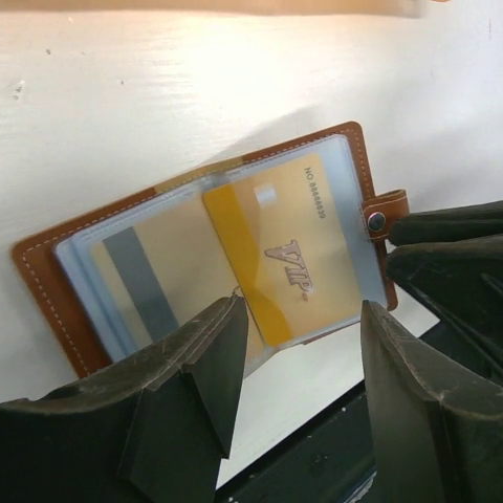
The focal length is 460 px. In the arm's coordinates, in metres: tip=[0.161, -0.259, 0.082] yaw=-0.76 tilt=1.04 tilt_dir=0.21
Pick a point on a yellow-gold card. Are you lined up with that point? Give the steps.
Yellow-gold card: pixel (271, 209)
Where the gripper would land if lowered straight down: (198, 283)
Offset right in the image ≈ 0.029 m
Offset up in the image ≈ 0.032 m
Image right, in the arm's axes = (cos(yaw), sin(yaw)) = (cos(-0.76), sin(-0.76)) = (0.725, -0.689)
Image up, in the arm's axes = (-sin(yaw), cos(yaw)) = (0.689, 0.725)
Move = offset right × image right + offset up × image up = 0.029 × (0.725, -0.689) + 0.032 × (0.689, 0.725) = (0.043, 0.003) m
Goal = tip + move = (0.161, -0.259) + (0.043, 0.003) = (0.204, -0.256) m
Length of the move = √(0.043² + 0.003²) = 0.043 m
Lined up (within 0.02 m)? 0.043 ≥ 0.02, so no
